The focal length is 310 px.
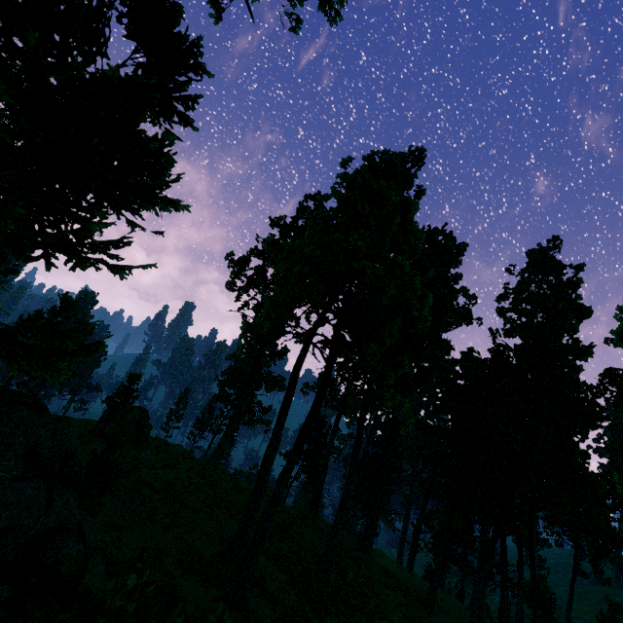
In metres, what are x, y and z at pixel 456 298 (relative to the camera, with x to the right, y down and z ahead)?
(19.90, -1.81, 42.88)

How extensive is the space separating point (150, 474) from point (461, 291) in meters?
38.7

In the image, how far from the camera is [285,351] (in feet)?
74.2

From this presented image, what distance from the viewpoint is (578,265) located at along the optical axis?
124 ft

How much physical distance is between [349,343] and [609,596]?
114429mm

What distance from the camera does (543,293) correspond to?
38.0m

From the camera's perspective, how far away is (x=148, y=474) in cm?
2031

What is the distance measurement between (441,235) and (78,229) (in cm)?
4688

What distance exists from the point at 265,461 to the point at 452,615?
25.8 metres

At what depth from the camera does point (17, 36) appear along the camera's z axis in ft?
22.3

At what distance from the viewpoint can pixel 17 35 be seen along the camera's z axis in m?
6.79

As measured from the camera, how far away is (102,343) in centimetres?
873

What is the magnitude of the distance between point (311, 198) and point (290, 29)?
47.9 ft

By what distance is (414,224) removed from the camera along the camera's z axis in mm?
21641

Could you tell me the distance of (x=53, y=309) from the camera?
30.2 metres

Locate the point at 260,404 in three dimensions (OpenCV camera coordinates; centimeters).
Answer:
(-1144, 2082, 6975)

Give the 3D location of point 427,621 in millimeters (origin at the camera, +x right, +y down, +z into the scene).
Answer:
(8572, 22846, 22953)
